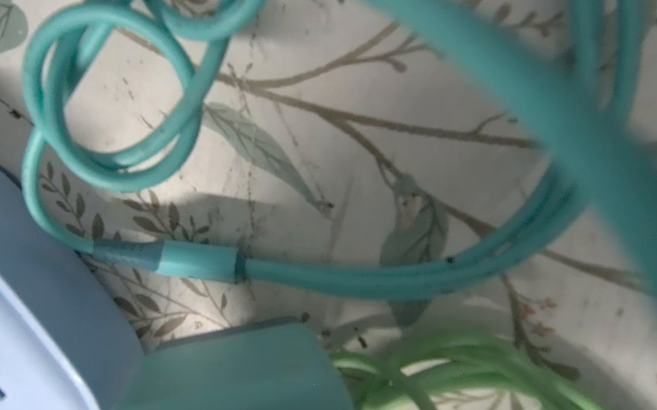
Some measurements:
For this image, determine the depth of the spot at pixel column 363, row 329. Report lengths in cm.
About 11.9 centimeters from the camera.
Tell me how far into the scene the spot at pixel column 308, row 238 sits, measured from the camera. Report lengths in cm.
About 11.3 centimeters.
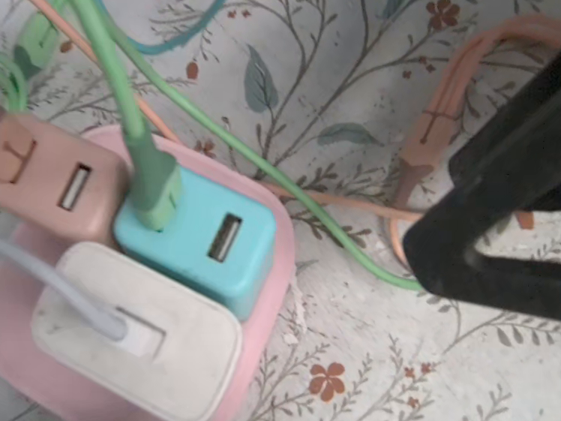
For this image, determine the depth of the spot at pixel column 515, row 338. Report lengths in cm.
About 20.4 centimeters from the camera.
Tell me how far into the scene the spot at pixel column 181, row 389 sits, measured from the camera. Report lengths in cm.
About 10.6 centimeters.
